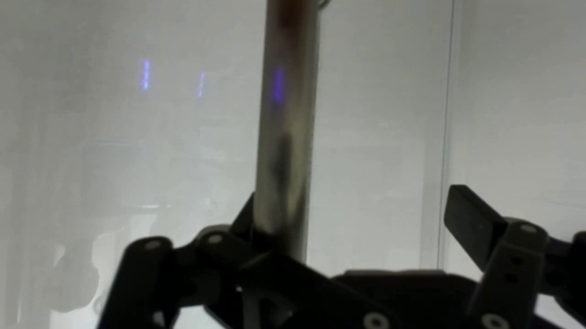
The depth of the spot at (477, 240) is 0.134 metres.
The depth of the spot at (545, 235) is 0.114 metres.
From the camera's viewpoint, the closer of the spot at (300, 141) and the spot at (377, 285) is the spot at (377, 285).
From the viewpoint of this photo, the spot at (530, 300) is 0.077 metres away.
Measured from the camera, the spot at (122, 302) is 0.083 metres away.
